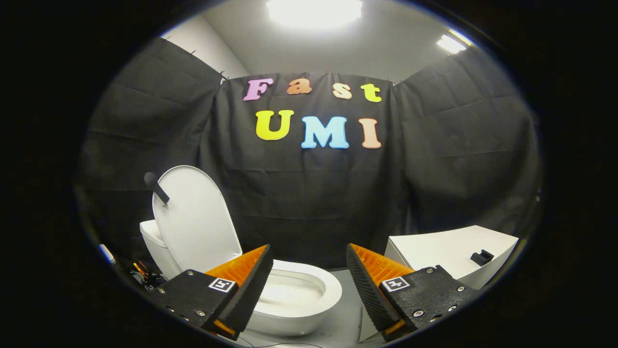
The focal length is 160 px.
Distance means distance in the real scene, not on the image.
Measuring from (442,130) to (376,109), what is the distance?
0.657 metres

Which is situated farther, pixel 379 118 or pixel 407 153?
pixel 379 118

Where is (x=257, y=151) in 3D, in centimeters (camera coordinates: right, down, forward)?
(-43.9, -26.0, 115.1)

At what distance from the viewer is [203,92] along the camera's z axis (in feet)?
3.345

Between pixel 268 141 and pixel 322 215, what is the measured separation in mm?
760

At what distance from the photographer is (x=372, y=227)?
45.42 inches

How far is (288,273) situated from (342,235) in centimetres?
72.2

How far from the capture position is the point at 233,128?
45.06 inches

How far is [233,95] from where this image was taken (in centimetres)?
118.0

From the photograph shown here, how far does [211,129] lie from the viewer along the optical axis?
3.728 feet

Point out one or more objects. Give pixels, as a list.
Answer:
- white box-like cabinet [448,251]
- white toilet [294,299]
- small dark handle [156,185]
- tank [152,237]
- small dark clip [482,256]

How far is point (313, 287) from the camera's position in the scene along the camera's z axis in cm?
42.7

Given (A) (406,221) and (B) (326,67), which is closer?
(A) (406,221)

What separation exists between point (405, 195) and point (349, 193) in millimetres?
450

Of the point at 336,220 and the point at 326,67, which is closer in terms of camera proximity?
the point at 336,220

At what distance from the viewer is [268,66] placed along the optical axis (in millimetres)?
2130

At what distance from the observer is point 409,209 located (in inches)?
40.23

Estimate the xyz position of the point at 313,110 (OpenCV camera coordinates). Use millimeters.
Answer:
(-7, -667, 1210)
